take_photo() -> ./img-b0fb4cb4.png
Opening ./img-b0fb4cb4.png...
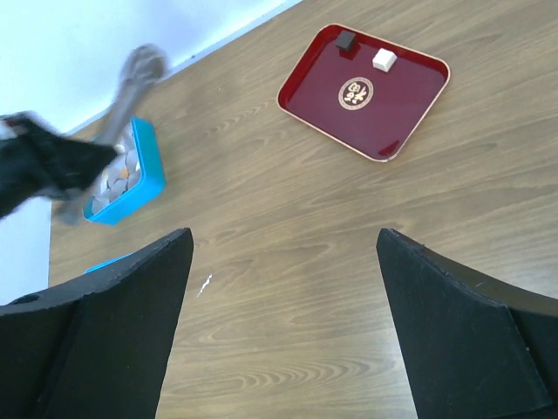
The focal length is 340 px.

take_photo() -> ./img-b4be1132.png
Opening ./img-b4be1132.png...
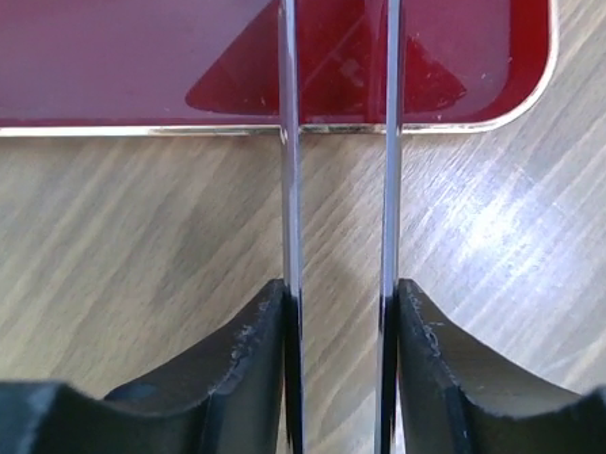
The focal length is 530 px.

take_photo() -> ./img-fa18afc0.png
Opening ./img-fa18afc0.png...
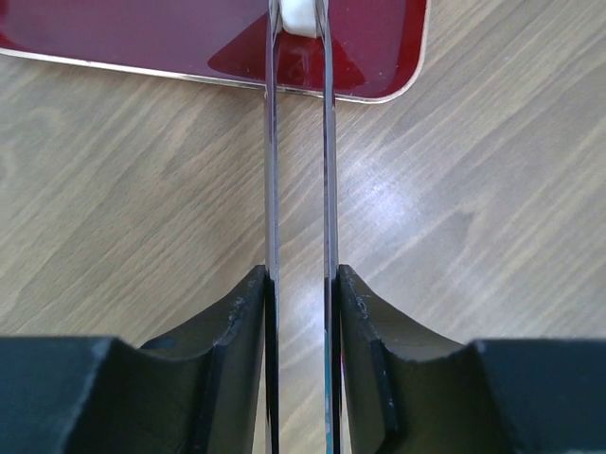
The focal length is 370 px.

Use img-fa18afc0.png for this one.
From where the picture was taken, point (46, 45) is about 197 millimeters away.
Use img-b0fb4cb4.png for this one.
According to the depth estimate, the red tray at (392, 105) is 439 millimeters from the camera.
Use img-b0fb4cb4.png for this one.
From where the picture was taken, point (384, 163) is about 438 millimeters away.
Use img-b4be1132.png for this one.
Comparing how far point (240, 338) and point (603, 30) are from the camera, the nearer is point (240, 338).
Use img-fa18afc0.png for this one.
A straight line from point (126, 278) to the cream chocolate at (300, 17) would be 172 millimeters long.
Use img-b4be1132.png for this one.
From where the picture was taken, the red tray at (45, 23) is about 185 millimeters away.
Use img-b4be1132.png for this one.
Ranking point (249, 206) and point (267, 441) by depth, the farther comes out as point (249, 206).
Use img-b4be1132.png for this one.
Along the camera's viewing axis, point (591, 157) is 181 millimeters out.
